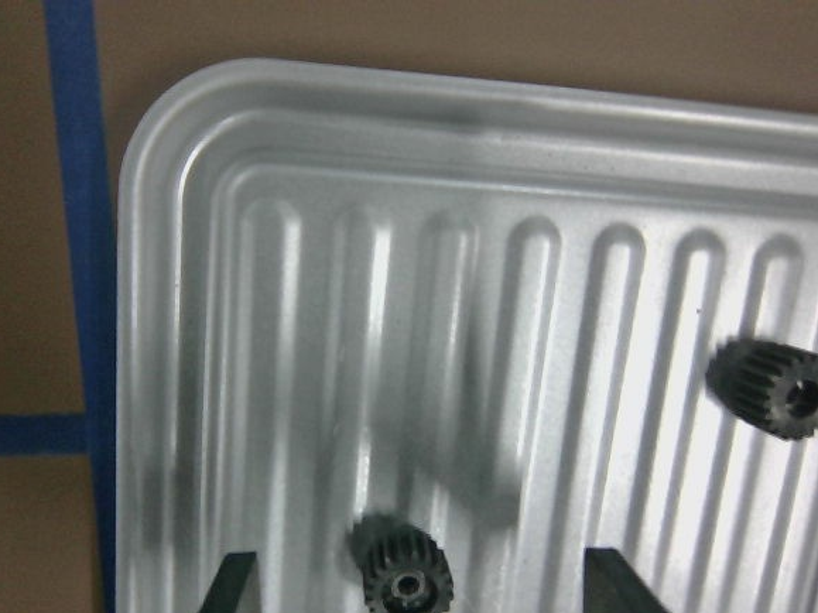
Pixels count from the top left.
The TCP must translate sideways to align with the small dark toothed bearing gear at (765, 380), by 3.1 in right.
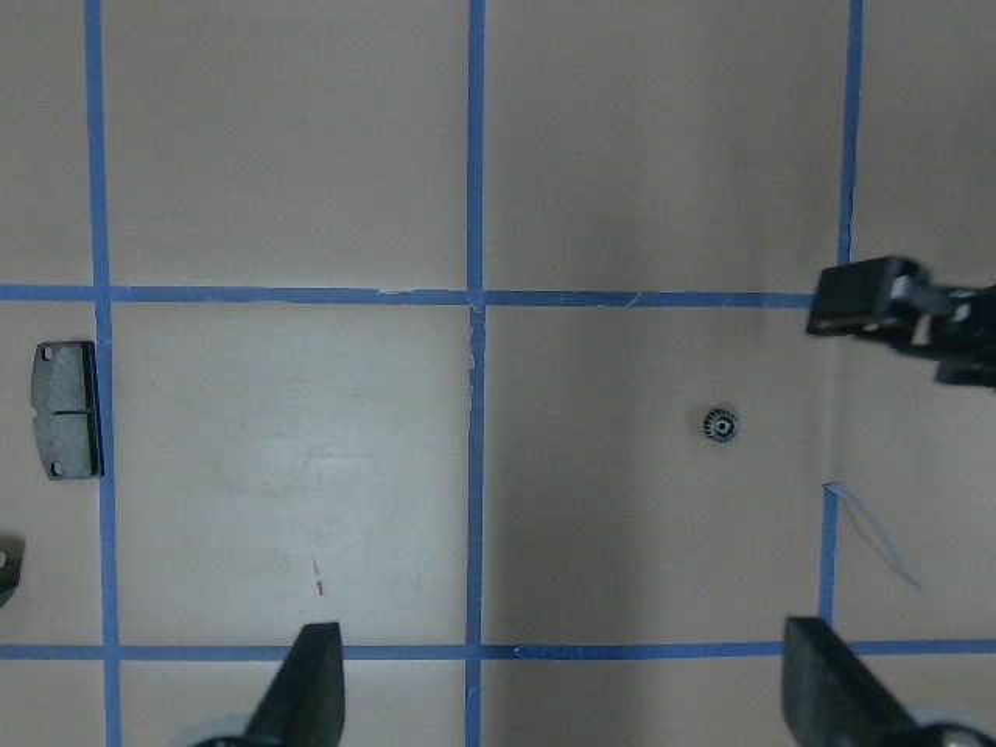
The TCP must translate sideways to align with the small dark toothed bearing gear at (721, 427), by 5.3 in right.
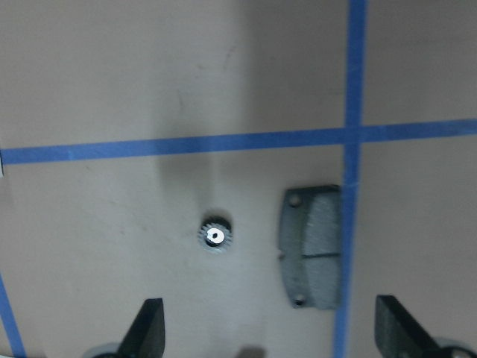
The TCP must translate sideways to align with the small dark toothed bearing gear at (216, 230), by 1.1 in left.
